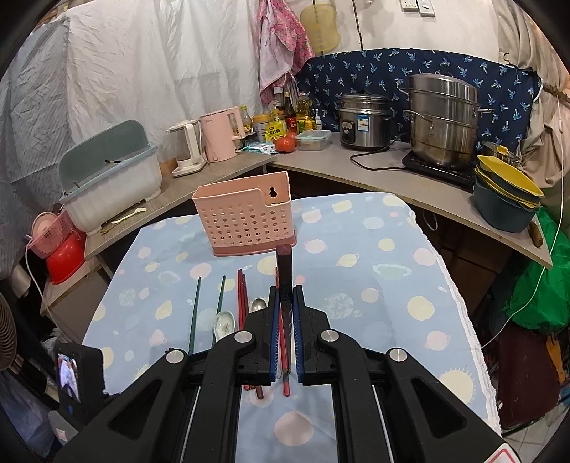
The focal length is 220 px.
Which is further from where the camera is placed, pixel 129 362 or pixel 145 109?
pixel 145 109

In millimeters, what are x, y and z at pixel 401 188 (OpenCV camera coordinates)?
(343, -153, 586)

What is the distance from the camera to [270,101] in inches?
46.08

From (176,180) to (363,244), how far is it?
0.761m

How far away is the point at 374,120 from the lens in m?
0.781

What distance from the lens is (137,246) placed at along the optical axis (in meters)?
0.529

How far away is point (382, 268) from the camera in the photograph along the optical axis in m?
0.373

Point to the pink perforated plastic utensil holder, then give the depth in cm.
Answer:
[246, 221], 41.9 cm

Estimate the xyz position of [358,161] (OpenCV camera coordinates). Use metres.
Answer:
(0.278, -0.306, 0.795)

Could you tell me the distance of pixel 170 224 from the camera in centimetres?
58.9

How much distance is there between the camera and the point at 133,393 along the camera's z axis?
0.039 m

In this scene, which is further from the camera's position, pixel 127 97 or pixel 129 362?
pixel 127 97

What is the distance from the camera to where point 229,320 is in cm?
32.9

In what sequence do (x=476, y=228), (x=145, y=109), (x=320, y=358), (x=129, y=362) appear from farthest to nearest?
(x=145, y=109), (x=476, y=228), (x=129, y=362), (x=320, y=358)

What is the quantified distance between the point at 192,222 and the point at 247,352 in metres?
0.583

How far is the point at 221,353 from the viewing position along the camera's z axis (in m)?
0.064

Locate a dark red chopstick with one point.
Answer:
(284,271)

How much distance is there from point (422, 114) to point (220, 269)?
0.747 m

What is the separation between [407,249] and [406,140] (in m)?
0.926
